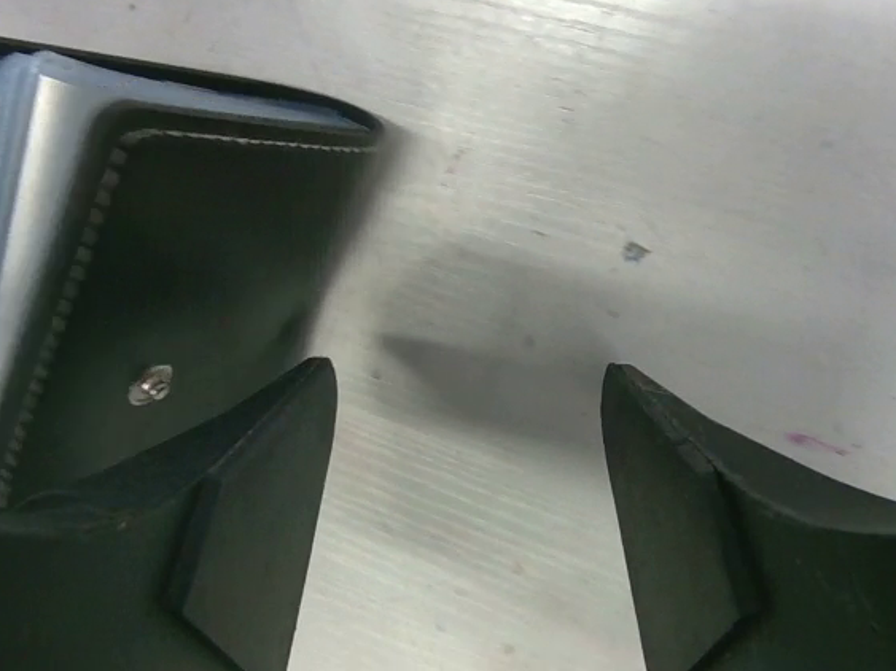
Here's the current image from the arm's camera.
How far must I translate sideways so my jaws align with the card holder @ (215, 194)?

4.2 cm to the left.

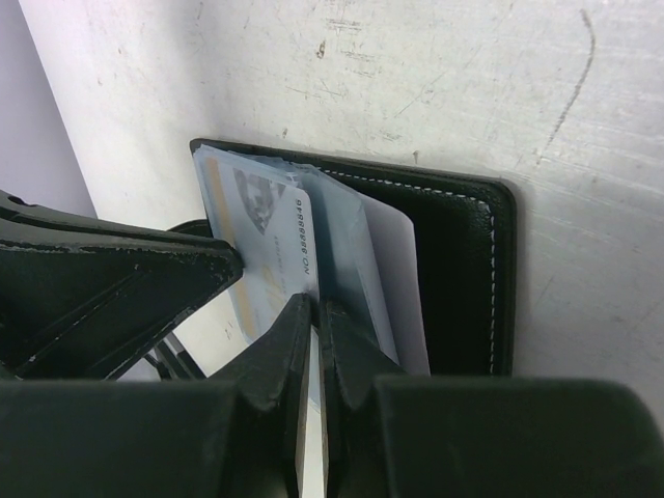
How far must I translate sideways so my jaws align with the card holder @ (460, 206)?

3.1 cm to the right.

